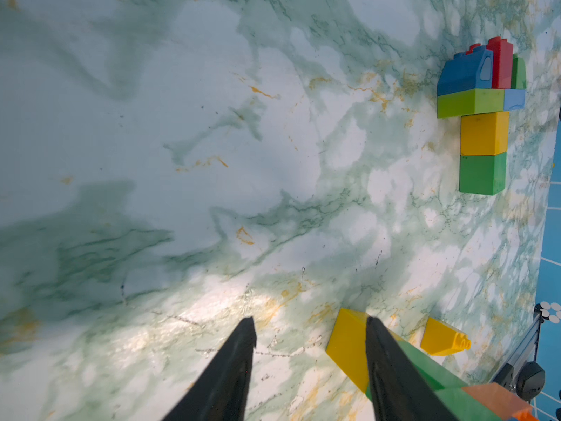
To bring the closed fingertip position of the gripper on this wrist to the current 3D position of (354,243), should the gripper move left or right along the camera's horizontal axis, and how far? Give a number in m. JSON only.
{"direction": "right", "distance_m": 0.046}

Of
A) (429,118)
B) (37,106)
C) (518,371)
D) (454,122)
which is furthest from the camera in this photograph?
(518,371)

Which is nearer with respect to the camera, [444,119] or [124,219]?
[124,219]

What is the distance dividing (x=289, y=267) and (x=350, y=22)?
153 mm

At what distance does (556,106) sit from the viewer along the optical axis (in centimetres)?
39.6

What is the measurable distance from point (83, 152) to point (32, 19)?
0.136ft

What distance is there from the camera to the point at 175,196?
114 millimetres

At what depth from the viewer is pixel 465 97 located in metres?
0.181

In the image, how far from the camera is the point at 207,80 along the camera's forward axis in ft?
0.366

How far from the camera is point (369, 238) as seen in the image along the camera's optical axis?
0.598ft

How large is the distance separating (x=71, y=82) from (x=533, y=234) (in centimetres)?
66.3

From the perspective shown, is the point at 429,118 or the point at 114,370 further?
the point at 429,118

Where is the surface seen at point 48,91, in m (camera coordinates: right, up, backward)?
(-0.081, 0.039, -0.090)

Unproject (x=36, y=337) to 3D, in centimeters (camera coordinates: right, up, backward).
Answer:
(-8.9, -4.4, -10.0)

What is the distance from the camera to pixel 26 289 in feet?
0.317

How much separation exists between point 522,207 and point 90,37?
0.557 metres

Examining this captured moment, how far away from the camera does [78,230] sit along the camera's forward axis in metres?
0.100

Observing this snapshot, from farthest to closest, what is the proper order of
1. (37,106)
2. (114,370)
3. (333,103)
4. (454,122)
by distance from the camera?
(454,122), (333,103), (114,370), (37,106)

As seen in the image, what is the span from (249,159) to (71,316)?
0.095 m

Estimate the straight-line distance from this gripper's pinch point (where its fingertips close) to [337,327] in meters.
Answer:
0.089

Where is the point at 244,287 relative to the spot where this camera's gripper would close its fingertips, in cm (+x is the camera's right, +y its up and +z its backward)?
(-3.0, 0.6, -4.0)

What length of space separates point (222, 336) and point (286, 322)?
0.041m

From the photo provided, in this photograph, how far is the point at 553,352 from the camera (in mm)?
510

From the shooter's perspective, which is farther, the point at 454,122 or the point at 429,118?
the point at 454,122

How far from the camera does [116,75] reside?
9.7 cm

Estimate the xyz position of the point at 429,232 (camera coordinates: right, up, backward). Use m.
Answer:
(0.150, -0.020, -0.224)

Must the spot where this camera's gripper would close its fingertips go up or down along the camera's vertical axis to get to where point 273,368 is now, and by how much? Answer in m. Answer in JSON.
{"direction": "down", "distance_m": 0.048}
